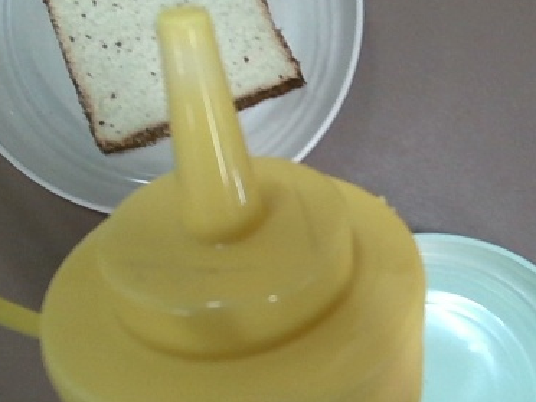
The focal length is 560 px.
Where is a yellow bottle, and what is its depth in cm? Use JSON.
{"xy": [232, 327], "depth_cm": 6.9}
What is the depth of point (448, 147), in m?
0.305
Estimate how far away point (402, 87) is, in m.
0.301
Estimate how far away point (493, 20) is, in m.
0.302
